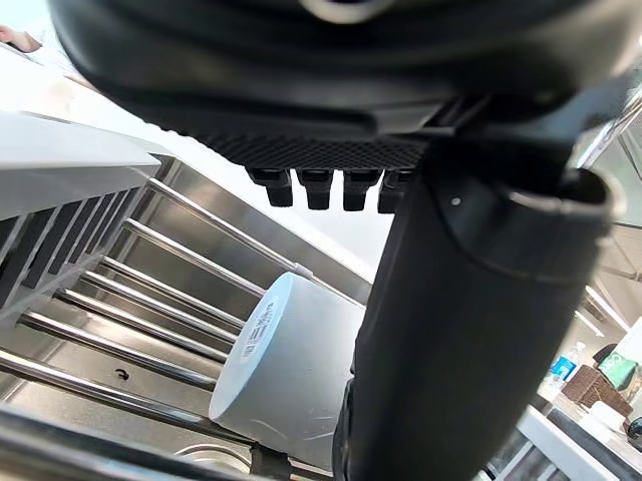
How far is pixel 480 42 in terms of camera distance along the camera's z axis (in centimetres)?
3.8

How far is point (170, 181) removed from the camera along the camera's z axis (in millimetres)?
310

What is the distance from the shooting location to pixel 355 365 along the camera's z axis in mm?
72

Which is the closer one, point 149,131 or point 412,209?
point 412,209

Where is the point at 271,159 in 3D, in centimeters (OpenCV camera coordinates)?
(-1.7, -2.6, 8.0)

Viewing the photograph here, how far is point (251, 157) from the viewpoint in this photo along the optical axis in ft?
0.259

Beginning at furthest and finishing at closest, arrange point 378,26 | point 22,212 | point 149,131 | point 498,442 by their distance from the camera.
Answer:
point 149,131 > point 22,212 > point 498,442 > point 378,26

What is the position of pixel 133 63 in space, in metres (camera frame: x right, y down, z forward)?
(-0.030, -0.028, 0.044)

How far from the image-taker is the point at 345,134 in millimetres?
53

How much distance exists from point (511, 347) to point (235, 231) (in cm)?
32.5

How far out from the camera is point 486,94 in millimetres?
45

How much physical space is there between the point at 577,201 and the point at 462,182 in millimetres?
16

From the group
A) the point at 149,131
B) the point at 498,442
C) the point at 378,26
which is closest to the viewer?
the point at 378,26

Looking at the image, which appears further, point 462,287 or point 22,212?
point 22,212

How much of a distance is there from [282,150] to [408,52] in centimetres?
4.2

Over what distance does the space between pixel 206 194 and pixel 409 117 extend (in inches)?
12.55

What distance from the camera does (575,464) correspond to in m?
0.212

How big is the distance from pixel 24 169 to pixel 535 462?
13.28 inches

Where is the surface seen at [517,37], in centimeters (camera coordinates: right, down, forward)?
(2.3, -2.7, 3.8)

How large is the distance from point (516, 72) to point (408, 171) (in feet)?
0.199

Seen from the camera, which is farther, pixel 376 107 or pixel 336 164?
pixel 336 164

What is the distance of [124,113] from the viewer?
34.6 centimetres

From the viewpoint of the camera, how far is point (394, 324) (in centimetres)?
5.8
